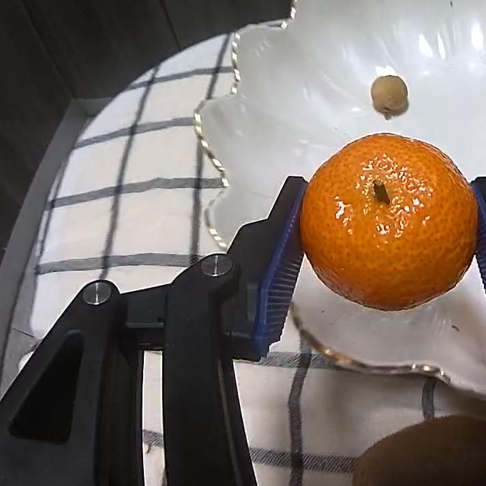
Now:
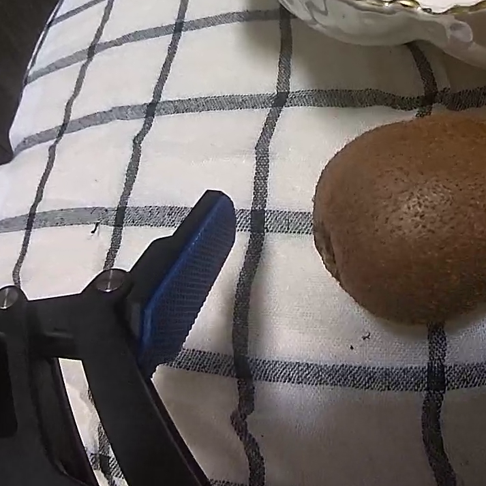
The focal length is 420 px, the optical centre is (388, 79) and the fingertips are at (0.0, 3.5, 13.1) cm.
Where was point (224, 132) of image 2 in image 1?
[257, 386]
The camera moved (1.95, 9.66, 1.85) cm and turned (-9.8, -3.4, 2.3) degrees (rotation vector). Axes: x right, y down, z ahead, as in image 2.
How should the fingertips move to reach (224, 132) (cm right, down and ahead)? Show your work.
In image 1: (257, 386)
Lens distortion: too large to triangulate
Estimated depth ~ 15.9 cm
Right of the camera ~ -6.6 cm
Down from the camera ~ 2.1 cm
Offset = (right, down, depth) - fingertips = (-6.6, 2.1, 15.9) - (0.0, 3.5, 13.1) = (-6.6, -1.4, 2.8) cm
Between the fingers? no
